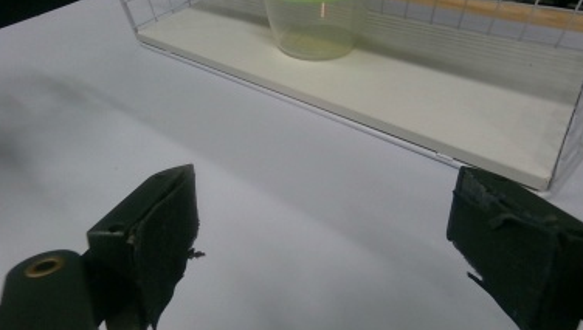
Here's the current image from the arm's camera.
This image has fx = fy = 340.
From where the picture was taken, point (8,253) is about 194 mm away.
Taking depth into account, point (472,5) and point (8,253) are 482 mm apart.
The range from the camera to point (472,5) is 388 mm.
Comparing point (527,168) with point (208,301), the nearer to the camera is point (208,301).
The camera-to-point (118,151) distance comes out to 252 mm.
